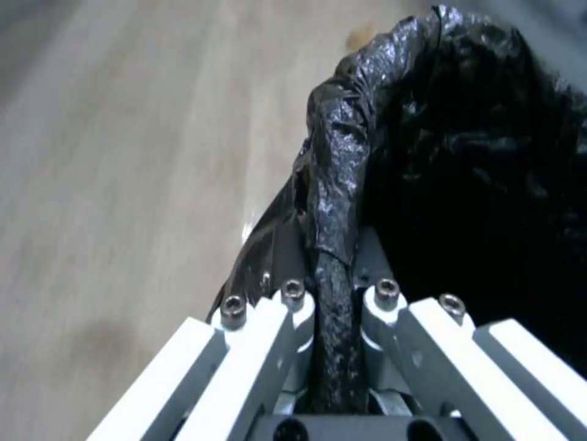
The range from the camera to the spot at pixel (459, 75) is 15.1 centimeters.
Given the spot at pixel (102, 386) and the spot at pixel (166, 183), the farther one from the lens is the spot at pixel (166, 183).
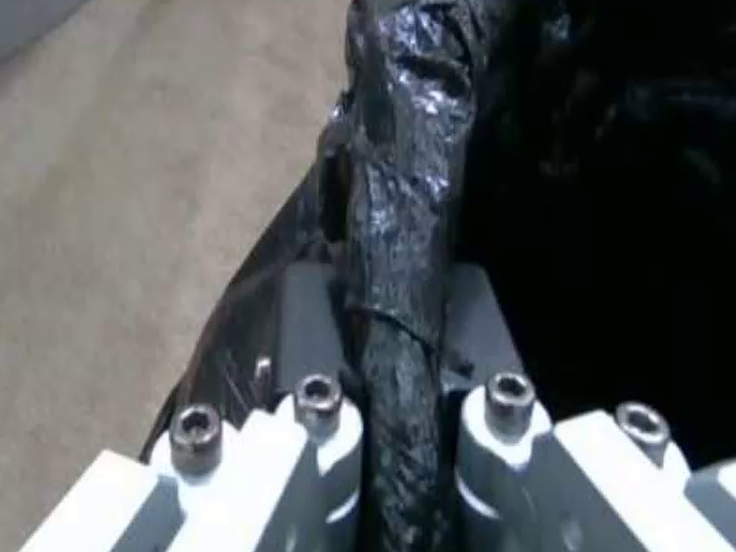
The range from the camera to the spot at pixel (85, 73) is 93.4 centimeters.
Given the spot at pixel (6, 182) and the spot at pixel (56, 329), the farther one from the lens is the spot at pixel (6, 182).
